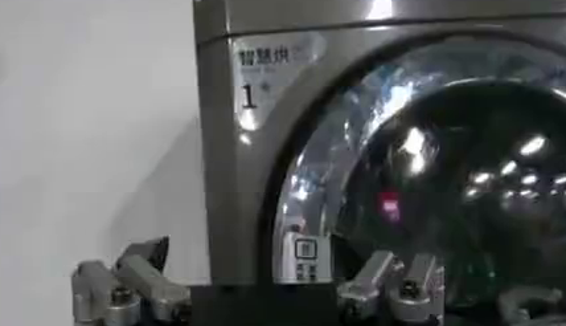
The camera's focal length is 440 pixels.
Q: In this picture, how far from the camera is the spot at <480, 98>?
A: 62.6 cm
Q: How far from the camera would you say the spot at <542, 126> is?
A: 64.8 cm
Q: If you stretched a string from the spot at <557, 98> straight to the spot at <364, 93>, how long would it be?
A: 26.2 cm
Q: i need the depth for the spot at <364, 93>
A: 57.9 cm
Q: need distance the spot at <542, 126> to the spot at <529, 21>
A: 14.7 cm
Q: Please tell me the depth of the spot at <503, 8> as seen from the camera.
A: 63.2 cm
Q: Range to the spot at <557, 98>?
A: 62.2 cm
Q: How far do you reckon the spot at <503, 8> is from the spot at <480, 98>?
A: 13.1 cm
